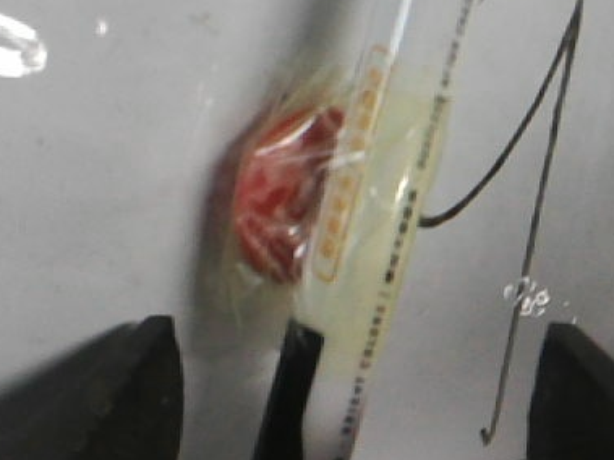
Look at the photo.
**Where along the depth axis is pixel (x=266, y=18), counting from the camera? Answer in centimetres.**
Approx. 12.5 cm

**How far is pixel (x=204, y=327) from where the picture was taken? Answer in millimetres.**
Approx. 139 mm

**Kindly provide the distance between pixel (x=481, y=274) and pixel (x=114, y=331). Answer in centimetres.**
Approx. 8.8 cm

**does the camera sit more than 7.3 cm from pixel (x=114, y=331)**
Yes

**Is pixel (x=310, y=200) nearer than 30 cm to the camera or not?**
Yes

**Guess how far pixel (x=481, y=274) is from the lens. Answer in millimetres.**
Approx. 183 mm

